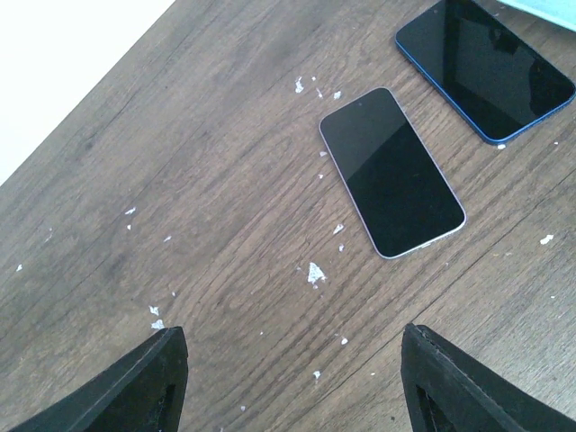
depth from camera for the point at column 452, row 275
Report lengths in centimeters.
25.5

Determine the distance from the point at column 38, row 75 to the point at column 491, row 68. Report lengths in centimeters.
53.8

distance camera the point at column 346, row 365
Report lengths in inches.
10.4

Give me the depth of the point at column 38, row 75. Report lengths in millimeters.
466

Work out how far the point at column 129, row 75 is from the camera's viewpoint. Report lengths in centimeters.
48.9

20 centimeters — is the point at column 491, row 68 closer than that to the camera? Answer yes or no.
no

